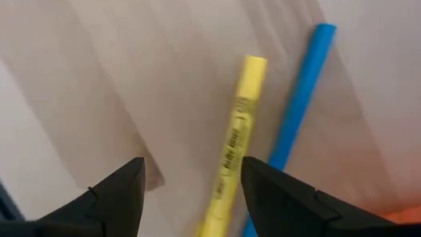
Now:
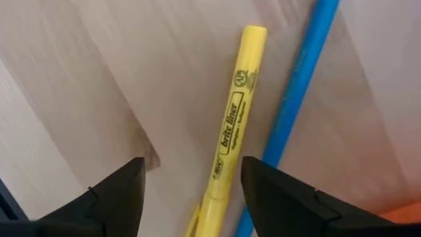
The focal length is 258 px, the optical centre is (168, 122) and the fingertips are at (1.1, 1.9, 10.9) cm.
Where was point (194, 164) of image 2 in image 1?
[197, 186]
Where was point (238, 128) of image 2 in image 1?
[240, 151]
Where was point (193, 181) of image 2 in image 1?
[195, 201]
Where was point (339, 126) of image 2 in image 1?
[335, 148]
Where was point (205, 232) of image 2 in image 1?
out of view
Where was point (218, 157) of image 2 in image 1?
[220, 178]
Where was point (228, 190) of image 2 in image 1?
[229, 210]
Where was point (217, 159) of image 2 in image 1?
[219, 180]
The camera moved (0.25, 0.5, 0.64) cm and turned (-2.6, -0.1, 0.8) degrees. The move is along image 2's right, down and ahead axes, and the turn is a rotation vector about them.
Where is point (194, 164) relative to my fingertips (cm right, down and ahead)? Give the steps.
In image 1: (197, 186)
Lens distortion: small
Without the rotation = (197, 186) rotated by (2.6, 0.1, -0.8) degrees = (198, 173)
Disparity in y = 173 − 164 = 9 px, too small to triangulate
Depth ≈ 12.5 cm
Right of the camera = (x − centre x) × depth ÷ focal length = (194 − 168) × 12.5 ÷ 258 = 1.3 cm
Down from the camera = (y − centre y) × depth ÷ focal length = (164 − 122) × 12.5 ÷ 258 = 2.0 cm
From the fingertips = (right, down, depth) − fingertips = (1.3, 2.0, 12.5) − (1.1, 1.9, 10.9) = (0.2, 0.1, 1.6) cm
Between the fingers? maybe
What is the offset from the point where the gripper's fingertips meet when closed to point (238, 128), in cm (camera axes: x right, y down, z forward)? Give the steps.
In image 1: (240, 151)
Lens distortion: small, but the parallax is too slight for a reliable depth
Depth ≈ 10.9 cm
Right of the camera = (x − centre x) × depth ÷ focal length = (238 − 168) × 10.9 ÷ 258 = 3.0 cm
Down from the camera = (y − centre y) × depth ÷ focal length = (128 − 122) × 10.9 ÷ 258 = 0.3 cm
From the fingertips = (right, down, depth) − fingertips = (3.0, 0.3, 10.9) − (1.1, 1.9, 10.9) = (1.9, -1.6, 0.0) cm
Between the fingers? maybe
